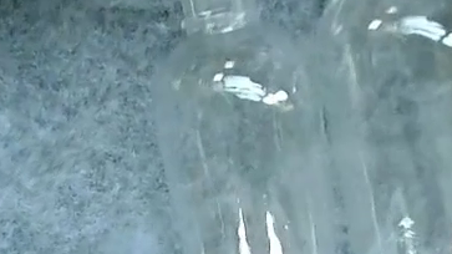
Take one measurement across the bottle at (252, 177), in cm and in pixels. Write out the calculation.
True size ~ 4.8 cm
Opposite edges: (172, 195), (324, 163)
Size in pixels = sqrt((324 - 172)**2 + (195 - 163)**2) = 155 px
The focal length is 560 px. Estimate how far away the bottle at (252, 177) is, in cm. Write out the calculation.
Distance = focal length * true size / size in pixels = 560 * 4.8 / 155 = 17.3 cm
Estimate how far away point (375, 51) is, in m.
0.160
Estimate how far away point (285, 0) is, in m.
0.158
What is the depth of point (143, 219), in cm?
18.2
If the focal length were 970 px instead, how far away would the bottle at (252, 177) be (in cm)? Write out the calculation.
Distance = focal length * true size / size in pixels = 970 * 4.8 / 155 = 30.0 cm
